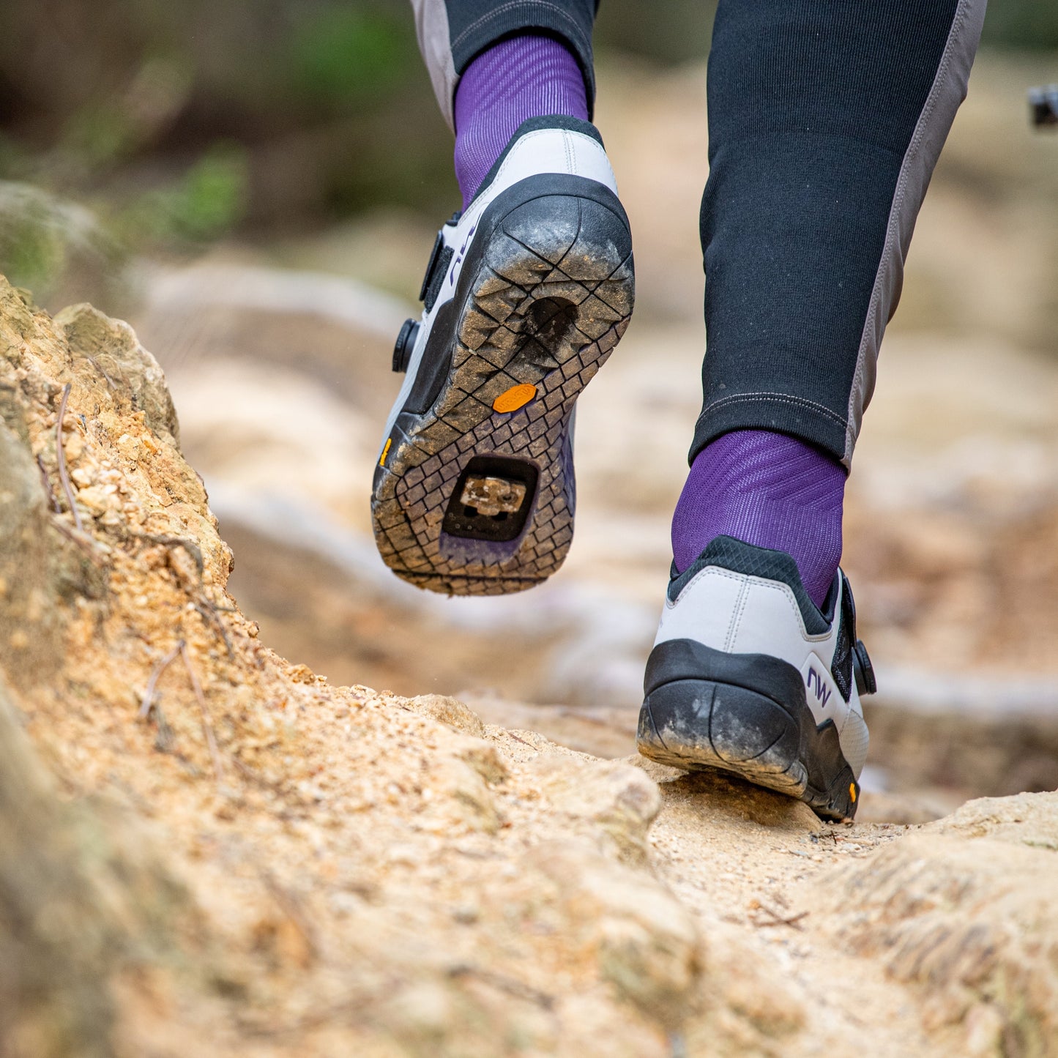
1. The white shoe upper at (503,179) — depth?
0.873 meters
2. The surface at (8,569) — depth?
0.634 meters
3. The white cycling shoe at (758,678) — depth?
0.821 meters
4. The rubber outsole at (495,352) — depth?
0.887 meters
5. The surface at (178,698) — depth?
0.673 meters
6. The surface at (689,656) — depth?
0.834 meters
